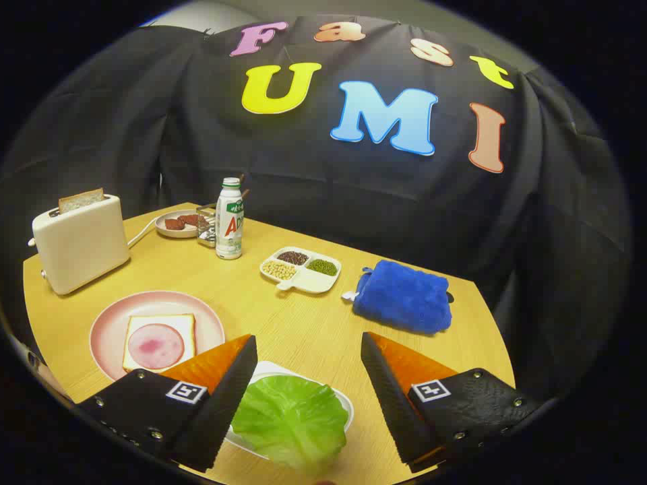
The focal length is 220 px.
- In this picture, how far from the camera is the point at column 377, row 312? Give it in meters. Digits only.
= 0.352
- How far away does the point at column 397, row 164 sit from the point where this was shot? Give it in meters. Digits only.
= 0.648
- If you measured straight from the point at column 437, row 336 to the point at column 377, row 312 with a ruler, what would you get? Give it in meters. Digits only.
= 0.136
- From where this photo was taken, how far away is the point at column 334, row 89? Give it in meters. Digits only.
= 0.595
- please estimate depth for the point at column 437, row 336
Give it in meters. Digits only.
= 0.336
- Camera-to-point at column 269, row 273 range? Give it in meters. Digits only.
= 0.430
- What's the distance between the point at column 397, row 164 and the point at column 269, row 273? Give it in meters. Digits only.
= 0.551
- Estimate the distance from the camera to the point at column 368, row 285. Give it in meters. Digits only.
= 0.370
